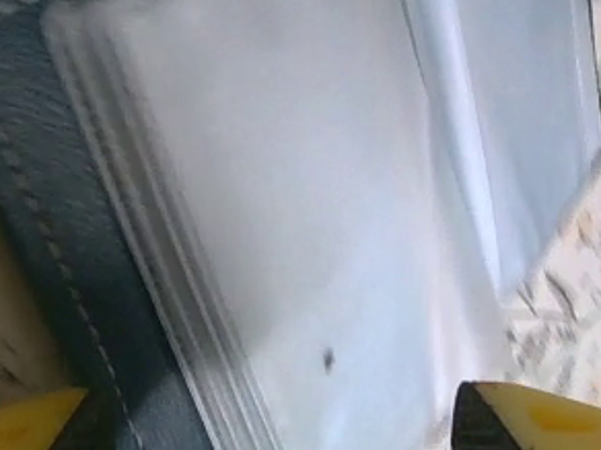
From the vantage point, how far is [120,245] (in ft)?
0.32

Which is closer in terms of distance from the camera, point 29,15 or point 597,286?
point 29,15

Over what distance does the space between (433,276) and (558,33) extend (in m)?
0.07

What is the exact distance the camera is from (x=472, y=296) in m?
0.17

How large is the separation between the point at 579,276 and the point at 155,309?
6.25 inches

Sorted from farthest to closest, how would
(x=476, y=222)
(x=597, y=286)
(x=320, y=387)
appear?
(x=597, y=286)
(x=476, y=222)
(x=320, y=387)

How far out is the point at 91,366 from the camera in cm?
9.9

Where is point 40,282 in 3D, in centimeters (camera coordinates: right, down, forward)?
(-3.0, 0.6, 9.1)

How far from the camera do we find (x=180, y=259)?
10.3 centimetres

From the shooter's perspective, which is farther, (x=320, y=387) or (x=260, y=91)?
(x=320, y=387)

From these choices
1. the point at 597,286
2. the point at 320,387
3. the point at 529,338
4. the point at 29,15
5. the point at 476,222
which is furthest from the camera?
the point at 597,286

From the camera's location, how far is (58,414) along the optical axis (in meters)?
0.08

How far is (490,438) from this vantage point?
3.26 inches

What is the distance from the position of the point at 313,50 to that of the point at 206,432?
0.06m

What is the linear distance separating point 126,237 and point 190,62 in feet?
0.07

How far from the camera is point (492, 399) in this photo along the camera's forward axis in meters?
0.09

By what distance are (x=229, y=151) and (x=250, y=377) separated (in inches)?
1.30

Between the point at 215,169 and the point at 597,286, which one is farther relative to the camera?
the point at 597,286

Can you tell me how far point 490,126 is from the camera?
0.16m

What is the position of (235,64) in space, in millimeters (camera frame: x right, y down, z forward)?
(-9, -21, 104)

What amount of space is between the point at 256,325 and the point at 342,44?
0.04m

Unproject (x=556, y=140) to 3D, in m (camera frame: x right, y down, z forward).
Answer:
(0.059, -0.020, 0.187)

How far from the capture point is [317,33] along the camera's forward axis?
0.379ft
